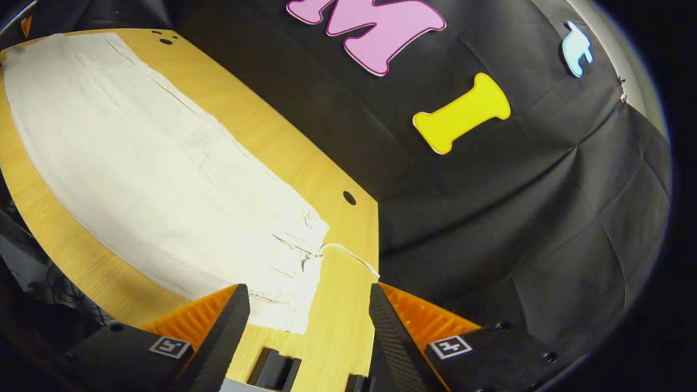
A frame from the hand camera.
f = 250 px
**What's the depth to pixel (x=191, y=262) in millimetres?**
239

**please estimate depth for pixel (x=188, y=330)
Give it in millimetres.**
74

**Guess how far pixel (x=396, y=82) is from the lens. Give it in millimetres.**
622

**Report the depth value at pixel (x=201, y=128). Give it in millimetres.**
391

